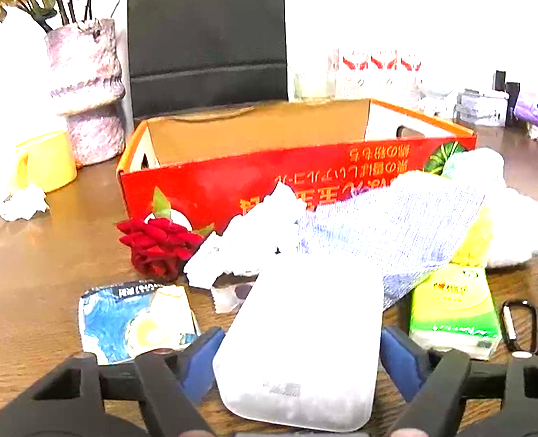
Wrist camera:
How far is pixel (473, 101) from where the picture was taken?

70.9 cm

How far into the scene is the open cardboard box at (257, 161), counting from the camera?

27.5 cm

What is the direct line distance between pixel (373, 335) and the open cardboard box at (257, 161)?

18.0 cm

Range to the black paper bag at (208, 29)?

51.8 cm

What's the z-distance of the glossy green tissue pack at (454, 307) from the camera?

17.6 cm

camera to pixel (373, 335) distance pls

12.4 cm

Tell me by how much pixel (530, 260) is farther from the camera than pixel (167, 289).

3.6 cm

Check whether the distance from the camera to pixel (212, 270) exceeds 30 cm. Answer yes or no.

no

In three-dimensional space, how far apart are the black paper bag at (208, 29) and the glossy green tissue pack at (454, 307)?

52.8 cm

